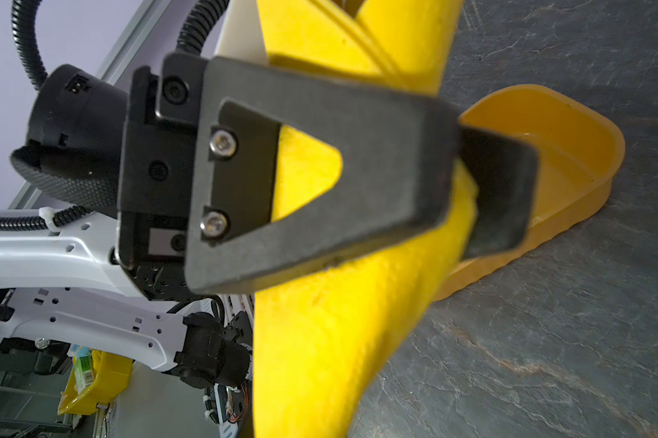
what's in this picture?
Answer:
A black robot gripper is closed around a bright yellow object over a dark grey veined surface, with an orange-yellow tub behind it.
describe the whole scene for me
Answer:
A black gripper fills the middle of the view with a large yellow item between its fingers. Behind it, a shallow orange-yellow tub sits on a dark grey surface with marble-like veins. White and black robot arm parts, ribbed black cables and a small yellow bin show on the left.
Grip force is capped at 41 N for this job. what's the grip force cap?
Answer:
41 N
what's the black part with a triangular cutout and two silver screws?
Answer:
a gripper finger
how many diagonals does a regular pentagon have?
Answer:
A regular pentagon has five diagonals.
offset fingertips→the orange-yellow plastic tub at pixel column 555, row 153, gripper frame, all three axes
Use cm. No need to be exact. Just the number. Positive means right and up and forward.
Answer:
[30, 0, 27]
